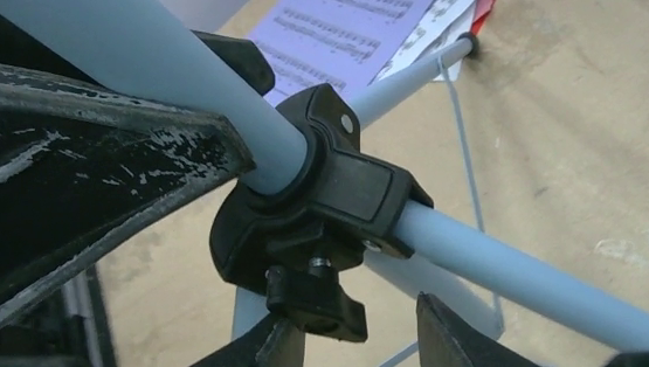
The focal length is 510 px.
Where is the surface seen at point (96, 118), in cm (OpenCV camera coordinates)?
(-4.2, -1.2, 9.7)

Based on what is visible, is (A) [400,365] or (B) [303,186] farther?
(A) [400,365]

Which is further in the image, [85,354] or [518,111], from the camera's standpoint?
[85,354]

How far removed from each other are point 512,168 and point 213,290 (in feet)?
0.912

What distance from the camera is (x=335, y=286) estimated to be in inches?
5.07

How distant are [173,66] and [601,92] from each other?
33.4 cm

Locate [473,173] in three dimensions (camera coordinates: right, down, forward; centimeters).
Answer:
(11.1, -0.7, 37.0)

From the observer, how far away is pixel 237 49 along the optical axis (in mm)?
126

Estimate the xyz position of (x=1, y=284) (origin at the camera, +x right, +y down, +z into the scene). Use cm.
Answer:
(-6.9, 2.2, 11.4)

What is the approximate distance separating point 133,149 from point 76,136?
1.0cm

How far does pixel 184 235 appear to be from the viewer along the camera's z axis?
1.709 ft

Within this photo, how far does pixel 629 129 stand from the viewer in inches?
12.59

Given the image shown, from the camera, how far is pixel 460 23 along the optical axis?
1.449ft

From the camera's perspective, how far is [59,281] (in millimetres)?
111

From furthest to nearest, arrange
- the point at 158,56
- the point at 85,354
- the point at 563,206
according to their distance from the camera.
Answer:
the point at 85,354, the point at 563,206, the point at 158,56

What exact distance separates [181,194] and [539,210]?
0.930 ft

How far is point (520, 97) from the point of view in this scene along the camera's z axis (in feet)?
1.238

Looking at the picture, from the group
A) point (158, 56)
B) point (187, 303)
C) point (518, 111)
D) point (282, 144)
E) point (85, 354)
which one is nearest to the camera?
point (158, 56)

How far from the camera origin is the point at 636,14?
355 mm

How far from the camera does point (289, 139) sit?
12.1 cm

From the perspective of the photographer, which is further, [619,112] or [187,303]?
[187,303]

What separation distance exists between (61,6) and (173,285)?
1.444 ft

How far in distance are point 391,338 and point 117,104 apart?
0.291 m
